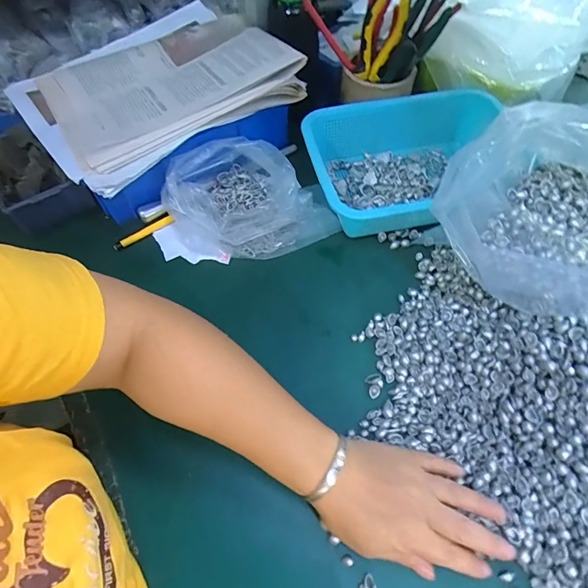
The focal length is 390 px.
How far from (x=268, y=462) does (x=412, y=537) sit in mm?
119

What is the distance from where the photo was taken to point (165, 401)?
0.290 m

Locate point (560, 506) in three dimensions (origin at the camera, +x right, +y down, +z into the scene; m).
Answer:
(0.215, 0.171, 0.316)

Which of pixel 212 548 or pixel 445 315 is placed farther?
pixel 445 315

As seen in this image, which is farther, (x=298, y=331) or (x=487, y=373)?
(x=298, y=331)

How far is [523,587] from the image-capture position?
307 mm

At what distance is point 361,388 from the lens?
0.391 metres

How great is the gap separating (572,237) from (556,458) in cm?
19.8

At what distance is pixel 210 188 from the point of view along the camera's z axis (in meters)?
0.511

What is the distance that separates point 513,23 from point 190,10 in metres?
0.460

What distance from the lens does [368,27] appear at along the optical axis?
0.446 m

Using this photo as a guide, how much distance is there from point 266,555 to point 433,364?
227mm

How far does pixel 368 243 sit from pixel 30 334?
37.1cm

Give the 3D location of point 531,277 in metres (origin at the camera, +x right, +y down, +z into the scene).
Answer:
(0.226, -0.016, 0.373)

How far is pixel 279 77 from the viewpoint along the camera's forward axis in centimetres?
46.2

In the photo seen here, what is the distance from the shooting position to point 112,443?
35.8 centimetres

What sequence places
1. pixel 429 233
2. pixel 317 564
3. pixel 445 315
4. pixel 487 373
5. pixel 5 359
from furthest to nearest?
pixel 429 233 > pixel 445 315 > pixel 487 373 > pixel 317 564 > pixel 5 359

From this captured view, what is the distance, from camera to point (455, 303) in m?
0.415

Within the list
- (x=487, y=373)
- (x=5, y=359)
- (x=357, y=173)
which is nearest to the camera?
(x=5, y=359)

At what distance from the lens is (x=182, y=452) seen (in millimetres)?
345

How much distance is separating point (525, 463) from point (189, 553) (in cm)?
29.5

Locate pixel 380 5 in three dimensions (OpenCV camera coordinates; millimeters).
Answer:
(96, -318, 432)
